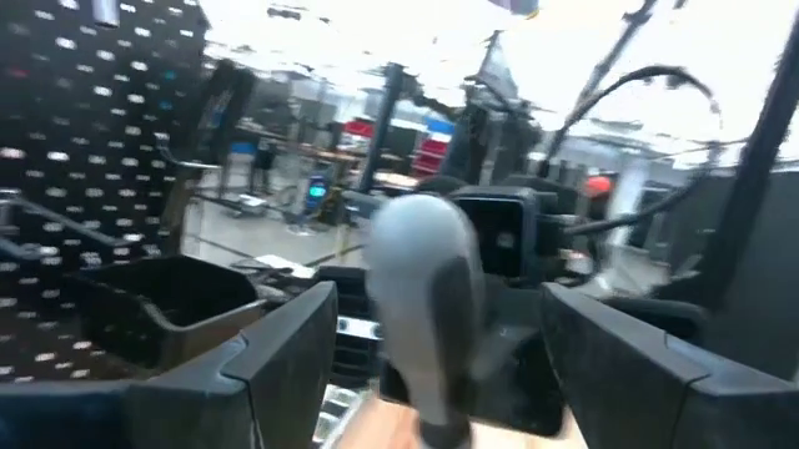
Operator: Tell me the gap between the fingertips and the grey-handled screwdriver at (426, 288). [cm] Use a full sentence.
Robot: From the fingertips, the distance to the grey-handled screwdriver at (426, 288) comes to 1.0 cm.
